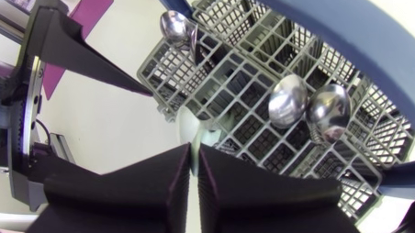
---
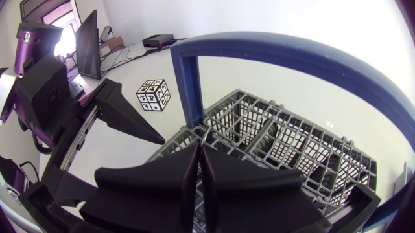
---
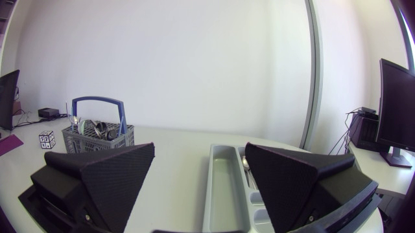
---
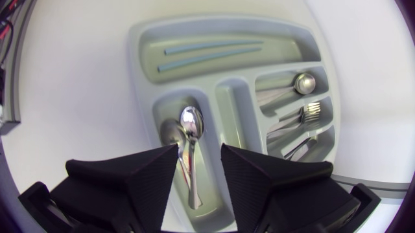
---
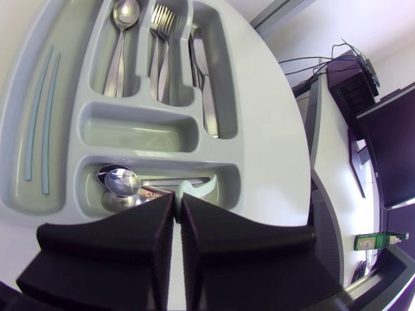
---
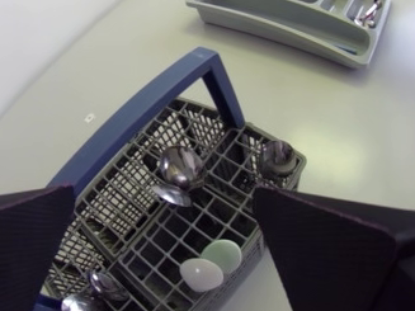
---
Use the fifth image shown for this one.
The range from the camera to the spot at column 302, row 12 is 636 mm.
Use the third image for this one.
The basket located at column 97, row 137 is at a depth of 305 mm.
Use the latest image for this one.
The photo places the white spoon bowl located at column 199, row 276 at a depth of 156 mm.
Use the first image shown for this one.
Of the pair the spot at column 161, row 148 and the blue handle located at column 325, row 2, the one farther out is the spot at column 161, row 148.
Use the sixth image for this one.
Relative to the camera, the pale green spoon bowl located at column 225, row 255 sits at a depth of 161 mm.
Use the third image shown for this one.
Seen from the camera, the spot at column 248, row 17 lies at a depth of 716 mm.
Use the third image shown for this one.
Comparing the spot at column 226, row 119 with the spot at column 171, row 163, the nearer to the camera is the spot at column 171, row 163.
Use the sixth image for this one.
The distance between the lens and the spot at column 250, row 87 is 426 mm.
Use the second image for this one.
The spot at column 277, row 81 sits 391 mm from the camera.
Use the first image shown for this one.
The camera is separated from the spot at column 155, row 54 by 187 mm.
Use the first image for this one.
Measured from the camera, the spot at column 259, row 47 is 146 mm away.
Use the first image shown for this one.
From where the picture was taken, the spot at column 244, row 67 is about 150 mm away.
